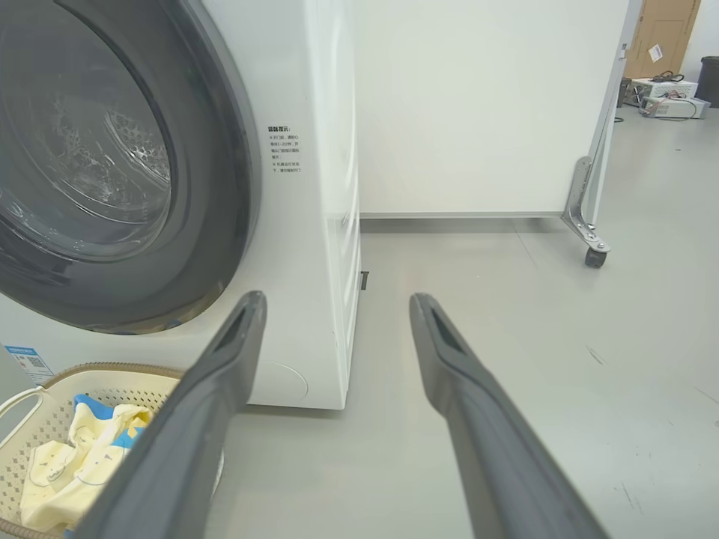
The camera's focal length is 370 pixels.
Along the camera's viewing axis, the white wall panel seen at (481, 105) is 86.9 centimetres out.
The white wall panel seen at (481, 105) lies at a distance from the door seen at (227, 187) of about 73.9 centimetres.
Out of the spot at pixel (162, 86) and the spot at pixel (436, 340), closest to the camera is the spot at pixel (436, 340).
